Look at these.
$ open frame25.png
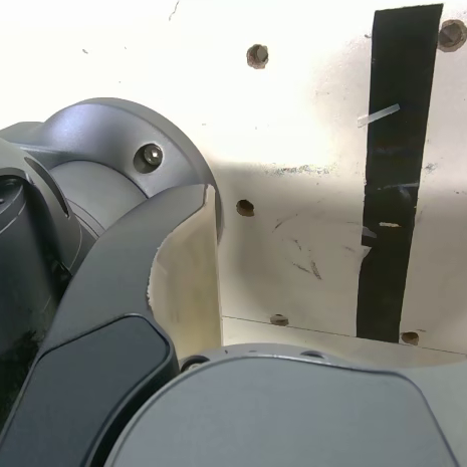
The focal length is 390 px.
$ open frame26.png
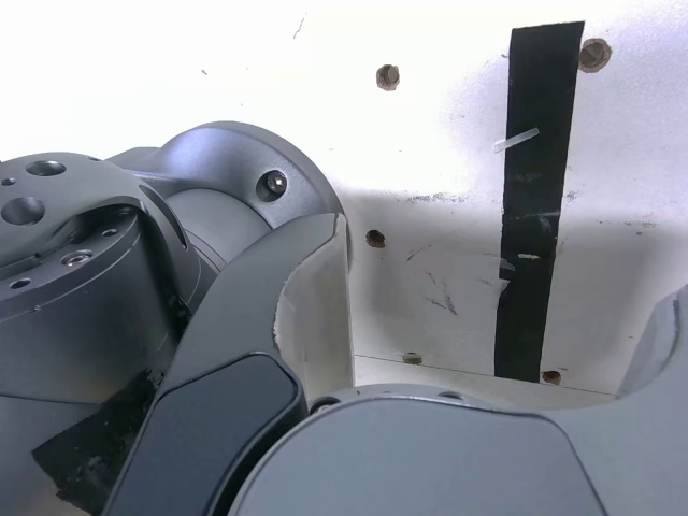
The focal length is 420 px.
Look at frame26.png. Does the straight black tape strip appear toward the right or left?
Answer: right
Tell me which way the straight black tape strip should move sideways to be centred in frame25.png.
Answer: left
